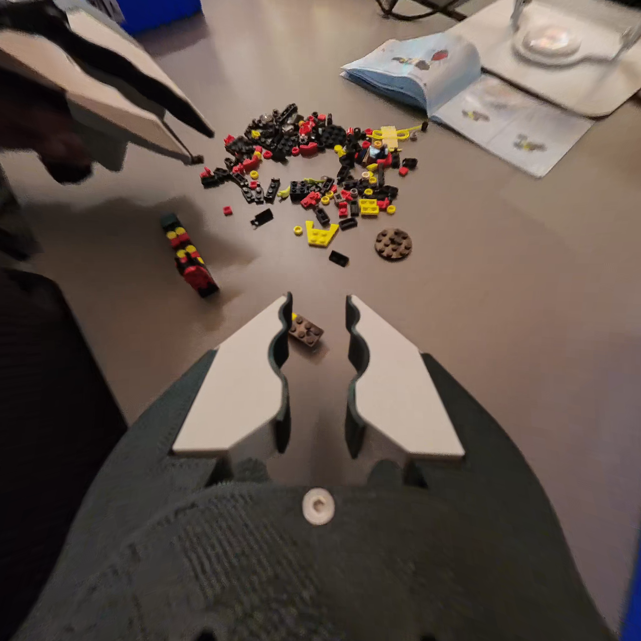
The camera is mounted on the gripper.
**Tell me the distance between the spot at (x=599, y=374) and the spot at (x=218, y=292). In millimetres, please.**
~295 millimetres.

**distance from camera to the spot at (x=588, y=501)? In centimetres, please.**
~16.5 centimetres.

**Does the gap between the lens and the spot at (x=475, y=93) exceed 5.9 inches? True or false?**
True.

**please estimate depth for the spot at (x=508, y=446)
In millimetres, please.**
~64 millimetres.

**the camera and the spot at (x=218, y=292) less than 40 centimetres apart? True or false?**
True.

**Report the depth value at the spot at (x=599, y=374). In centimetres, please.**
~19.2 centimetres.

